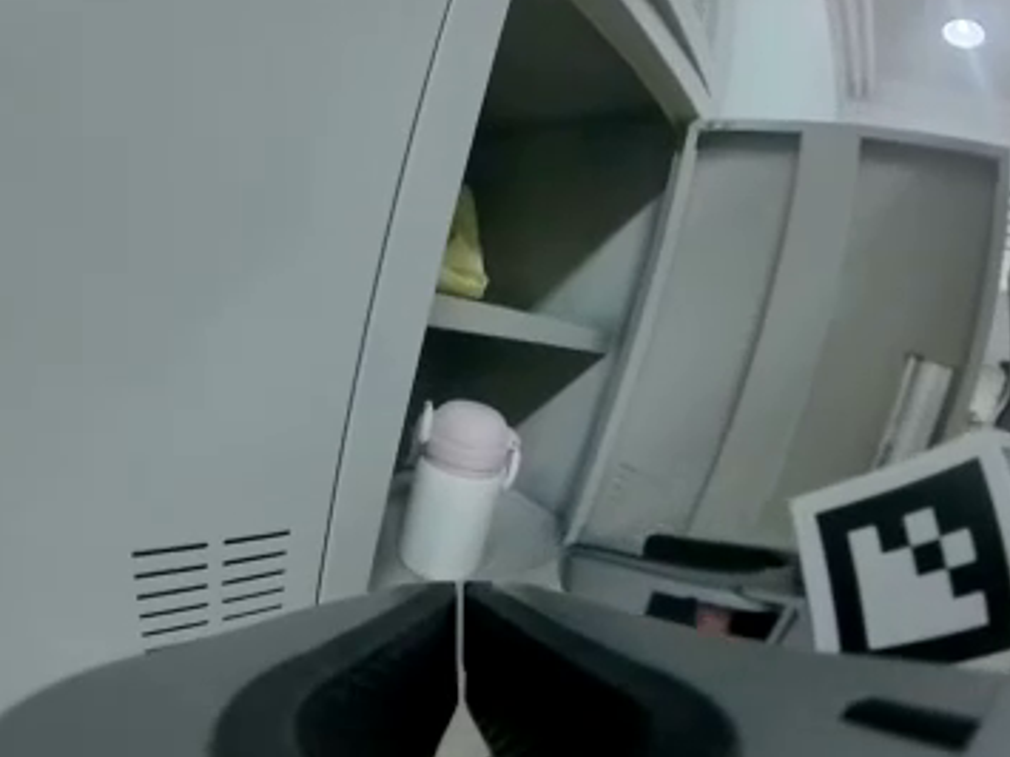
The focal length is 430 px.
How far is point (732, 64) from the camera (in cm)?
33.8
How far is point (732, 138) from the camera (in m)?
0.300
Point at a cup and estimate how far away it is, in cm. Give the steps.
Location: (453, 493)
Opposite edges: (411, 484), (495, 498)
Apparent span = √((495 - 411)² + (498 - 484)²) = 85 px
Real span ≈ 6.1 cm
Depth = focal length × real span / apparent span = 430 × 6.1 / 85 = 30.9 cm
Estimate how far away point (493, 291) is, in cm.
54.4
